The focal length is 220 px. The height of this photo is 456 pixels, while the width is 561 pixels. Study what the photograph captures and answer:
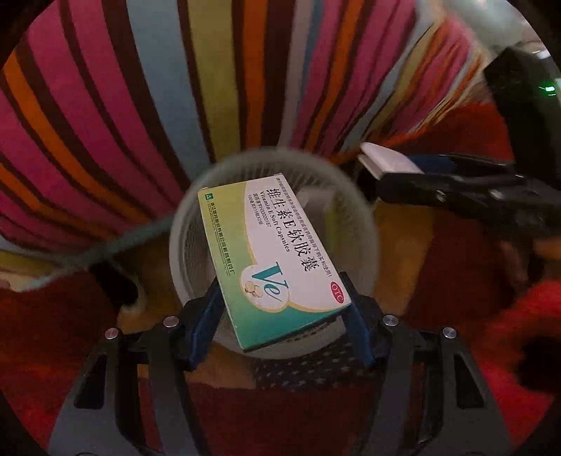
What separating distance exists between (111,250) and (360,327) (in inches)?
15.10

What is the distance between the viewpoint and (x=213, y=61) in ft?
0.391

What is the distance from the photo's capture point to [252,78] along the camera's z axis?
151mm

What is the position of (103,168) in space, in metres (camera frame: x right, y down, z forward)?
(-0.169, -0.058, 0.150)

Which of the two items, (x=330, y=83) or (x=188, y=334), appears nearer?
(x=188, y=334)

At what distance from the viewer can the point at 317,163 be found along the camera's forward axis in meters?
0.248

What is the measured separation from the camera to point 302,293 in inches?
3.60

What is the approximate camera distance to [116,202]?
20.1 cm

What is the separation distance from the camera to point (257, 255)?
0.099 meters

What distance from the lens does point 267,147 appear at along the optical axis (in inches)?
9.92

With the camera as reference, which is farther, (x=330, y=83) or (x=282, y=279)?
(x=330, y=83)

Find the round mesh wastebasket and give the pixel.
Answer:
(189, 246)

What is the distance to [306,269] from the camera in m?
0.098

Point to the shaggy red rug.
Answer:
(507,374)

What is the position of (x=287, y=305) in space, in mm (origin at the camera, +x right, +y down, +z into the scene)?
(3, 32, 88)

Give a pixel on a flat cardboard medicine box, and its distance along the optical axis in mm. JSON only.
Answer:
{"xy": [270, 260], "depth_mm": 98}

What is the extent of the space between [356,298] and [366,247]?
157 millimetres

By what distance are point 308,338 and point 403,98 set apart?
0.360m

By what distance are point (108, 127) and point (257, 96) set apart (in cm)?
13.5

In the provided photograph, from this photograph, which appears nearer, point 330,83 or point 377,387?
point 377,387
